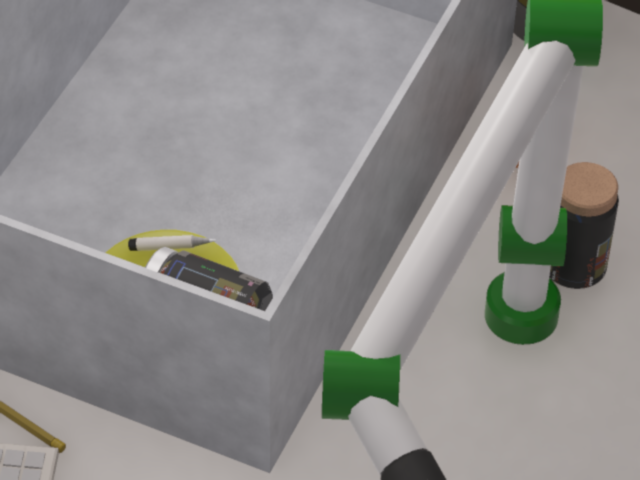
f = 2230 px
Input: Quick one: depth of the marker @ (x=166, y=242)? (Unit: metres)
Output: 2.12 metres
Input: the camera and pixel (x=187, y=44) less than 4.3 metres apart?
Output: Yep
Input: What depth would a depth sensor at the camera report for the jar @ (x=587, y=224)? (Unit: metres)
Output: 2.06 metres
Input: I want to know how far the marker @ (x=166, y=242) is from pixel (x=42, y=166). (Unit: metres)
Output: 0.19 metres
